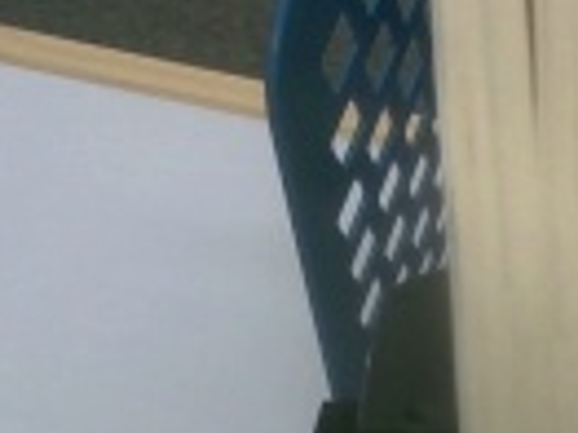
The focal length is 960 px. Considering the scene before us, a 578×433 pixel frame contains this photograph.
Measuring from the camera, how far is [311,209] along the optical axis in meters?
0.183

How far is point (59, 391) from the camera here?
1.463 ft

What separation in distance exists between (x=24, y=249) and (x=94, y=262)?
3.7cm

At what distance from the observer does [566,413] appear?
6.9 centimetres

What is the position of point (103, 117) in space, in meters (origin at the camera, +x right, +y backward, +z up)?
(-0.087, -0.493, 0.047)

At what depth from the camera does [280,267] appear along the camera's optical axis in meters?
0.438

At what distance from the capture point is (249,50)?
1278 millimetres

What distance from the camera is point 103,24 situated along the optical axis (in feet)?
4.436

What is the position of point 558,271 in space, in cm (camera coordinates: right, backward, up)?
(2.0, -7.0, -0.4)

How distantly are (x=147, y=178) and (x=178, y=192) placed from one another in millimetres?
18

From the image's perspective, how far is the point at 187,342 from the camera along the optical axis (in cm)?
43.8

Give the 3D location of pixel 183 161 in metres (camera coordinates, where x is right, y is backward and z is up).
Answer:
(-0.048, -0.472, 0.025)

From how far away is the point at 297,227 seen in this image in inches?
7.12

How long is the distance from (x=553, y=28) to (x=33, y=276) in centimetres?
42.4

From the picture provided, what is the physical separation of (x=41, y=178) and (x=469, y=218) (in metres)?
0.437

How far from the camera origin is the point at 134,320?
449 millimetres
